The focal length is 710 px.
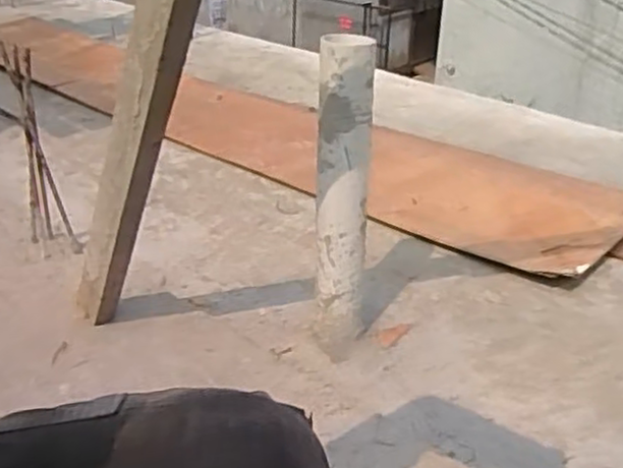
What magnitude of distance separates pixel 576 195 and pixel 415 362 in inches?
30.72

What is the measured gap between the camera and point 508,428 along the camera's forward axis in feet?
3.310

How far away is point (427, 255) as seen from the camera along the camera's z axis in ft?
4.703

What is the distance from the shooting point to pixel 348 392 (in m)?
1.038

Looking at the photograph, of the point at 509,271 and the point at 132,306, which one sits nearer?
the point at 132,306

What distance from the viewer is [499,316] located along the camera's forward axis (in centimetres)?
125.0

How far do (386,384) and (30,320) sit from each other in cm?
59.0

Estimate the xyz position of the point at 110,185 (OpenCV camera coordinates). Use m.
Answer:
(-0.264, -0.063, 0.933)

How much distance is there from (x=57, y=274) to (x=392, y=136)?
3.345 ft

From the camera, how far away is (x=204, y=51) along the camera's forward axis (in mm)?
2843

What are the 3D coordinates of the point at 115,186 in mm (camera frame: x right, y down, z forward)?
(-257, -62, 933)

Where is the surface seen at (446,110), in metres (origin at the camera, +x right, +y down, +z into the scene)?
(0.440, -0.403, 2.327)

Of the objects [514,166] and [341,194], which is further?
[514,166]

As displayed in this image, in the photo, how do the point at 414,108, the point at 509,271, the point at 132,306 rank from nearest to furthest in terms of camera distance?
1. the point at 132,306
2. the point at 509,271
3. the point at 414,108

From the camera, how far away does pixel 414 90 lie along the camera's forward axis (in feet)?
8.404

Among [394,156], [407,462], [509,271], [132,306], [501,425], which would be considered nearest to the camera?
[407,462]

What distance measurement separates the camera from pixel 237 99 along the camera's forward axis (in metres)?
2.319

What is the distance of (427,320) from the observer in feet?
4.054

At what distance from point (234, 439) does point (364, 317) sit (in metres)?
0.883

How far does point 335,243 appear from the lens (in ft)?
3.555

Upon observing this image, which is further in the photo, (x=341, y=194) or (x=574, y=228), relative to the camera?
(x=574, y=228)

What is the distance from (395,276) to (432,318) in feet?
0.465

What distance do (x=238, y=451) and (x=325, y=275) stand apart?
2.500 feet
